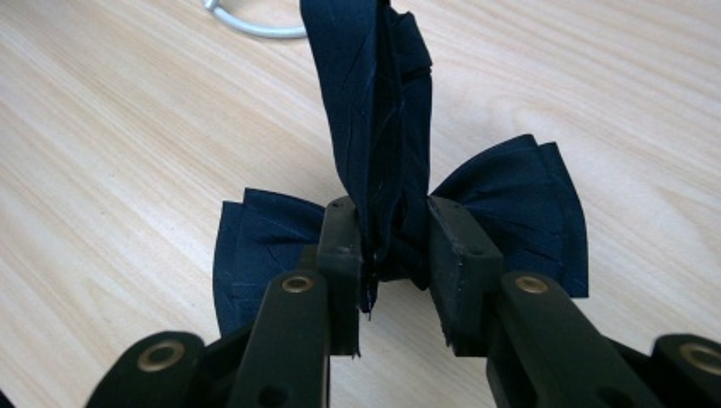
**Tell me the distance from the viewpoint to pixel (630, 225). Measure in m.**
0.157 meters.

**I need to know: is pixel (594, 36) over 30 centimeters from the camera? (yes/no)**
No.

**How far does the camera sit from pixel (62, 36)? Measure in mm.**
230 millimeters.

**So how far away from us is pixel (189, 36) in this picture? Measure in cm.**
21.5 centimeters.

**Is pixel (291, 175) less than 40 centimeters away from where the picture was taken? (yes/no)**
Yes.

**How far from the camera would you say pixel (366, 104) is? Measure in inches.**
3.1 inches.

